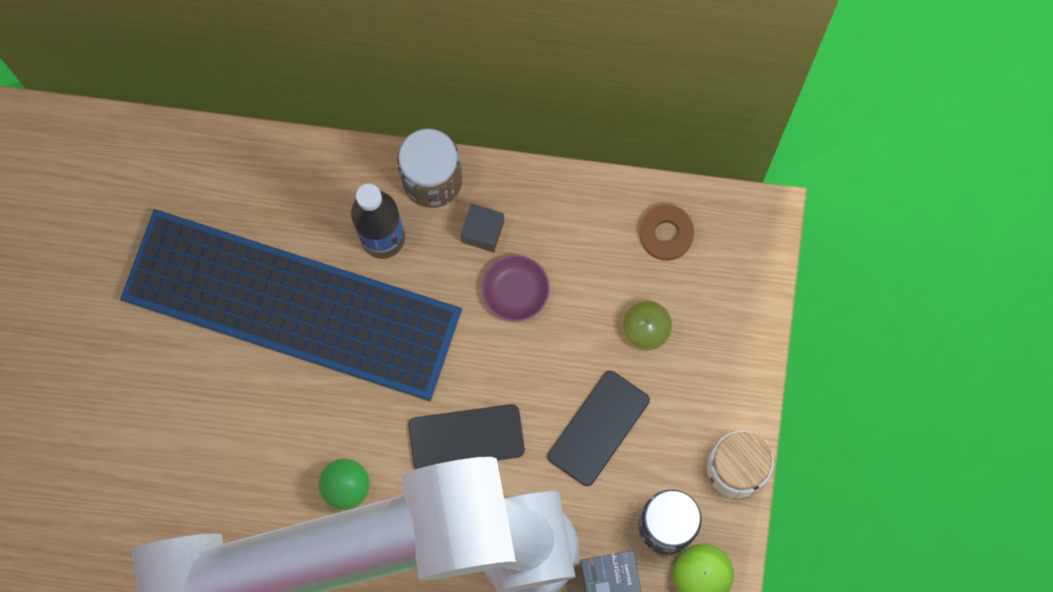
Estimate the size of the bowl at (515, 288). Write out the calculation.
Actual size ≈ 8.8 cm
Opposite edges: (482, 288), (549, 288)
Size in pixels = 549 − 482 = 67 px
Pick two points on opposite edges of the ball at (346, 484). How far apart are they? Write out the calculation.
Actual size ≈ 6.5 cm
Opposite edges: (318, 484), (369, 484)
Size in pixels = 369 − 318 = 51 px
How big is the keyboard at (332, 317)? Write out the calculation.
Actual size ≈ 43.3 cm
Opposite edges: (137, 254), (446, 354)
Size in pixels = √((446 − 137)² + (354 − 254)²) = 325 px
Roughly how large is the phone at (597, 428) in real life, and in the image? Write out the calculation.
Actual size ≈ 14.6 cm
Opposite edges: (566, 473), (630, 382)
Size in pixels = √((630 − 566)² + (473 − 382)²) = 111 px
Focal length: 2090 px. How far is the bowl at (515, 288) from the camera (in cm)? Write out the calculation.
Depth = focal length × actual size ÷ size in pixels = 2090 × 8.8 ÷ 67 = 274.5 cm
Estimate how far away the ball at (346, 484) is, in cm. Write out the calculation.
Depth = focal length × actual size ÷ size in pixels = 2090 × 6.5 ÷ 51 = 266.4 cm
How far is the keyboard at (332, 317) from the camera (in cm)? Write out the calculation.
Depth = focal length × actual size ÷ size in pixels = 2090 × 43.3 ÷ 325 = 278.5 cm
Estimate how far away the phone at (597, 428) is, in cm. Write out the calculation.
Depth = focal length × actual size ÷ size in pixels = 2090 × 14.6 ÷ 111 = 274.9 cm
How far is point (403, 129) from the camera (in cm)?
374.9
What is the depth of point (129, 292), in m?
2.764
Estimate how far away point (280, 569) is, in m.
2.158
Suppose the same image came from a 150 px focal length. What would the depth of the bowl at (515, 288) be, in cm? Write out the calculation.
Depth = focal length × actual size ÷ size in pixels = 150 × 8.8 ÷ 67 = 19.7 cm
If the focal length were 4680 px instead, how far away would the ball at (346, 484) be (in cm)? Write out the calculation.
Depth = focal length × actual size ÷ size in pixels = 4680 × 6.5 ÷ 51 = 596.5 cm
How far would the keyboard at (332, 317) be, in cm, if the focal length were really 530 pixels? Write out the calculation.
Depth = focal length × actual size ÷ size in pixels = 530 × 43.3 ÷ 325 = 70.6 cm
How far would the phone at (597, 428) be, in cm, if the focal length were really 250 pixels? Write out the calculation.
Depth = focal length × actual size ÷ size in pixels = 250 × 14.6 ÷ 111 = 32.9 cm
